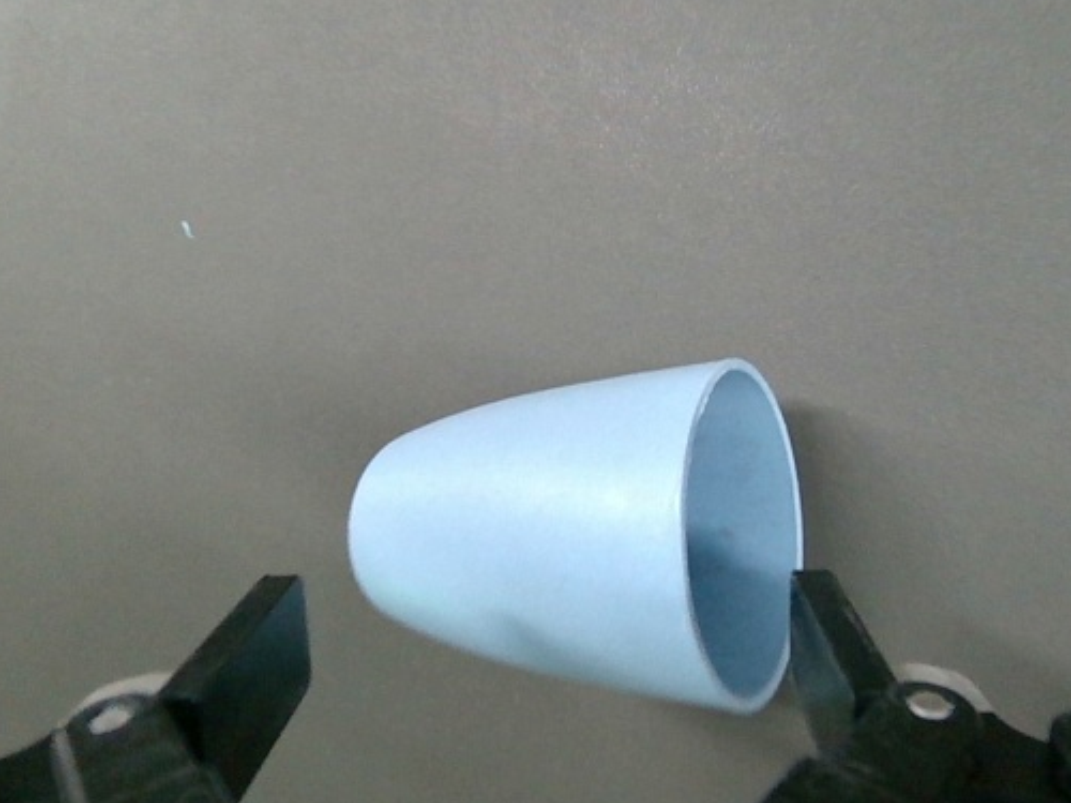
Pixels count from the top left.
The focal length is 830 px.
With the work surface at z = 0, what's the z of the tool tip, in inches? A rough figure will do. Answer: I'd estimate 3 in.
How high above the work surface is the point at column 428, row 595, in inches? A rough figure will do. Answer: Its height is 3 in.
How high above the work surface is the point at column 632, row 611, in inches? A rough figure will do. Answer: Its height is 3 in.
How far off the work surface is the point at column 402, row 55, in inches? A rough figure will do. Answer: It's 0 in up.
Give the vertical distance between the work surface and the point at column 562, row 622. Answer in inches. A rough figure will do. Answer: It's 3 in up.
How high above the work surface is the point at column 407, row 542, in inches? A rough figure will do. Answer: It's 3 in up.
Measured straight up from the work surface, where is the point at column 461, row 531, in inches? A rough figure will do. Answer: Its height is 3 in.
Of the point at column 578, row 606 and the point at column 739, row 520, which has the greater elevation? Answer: The point at column 578, row 606 is higher.
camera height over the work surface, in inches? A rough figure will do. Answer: It's 9 in up.
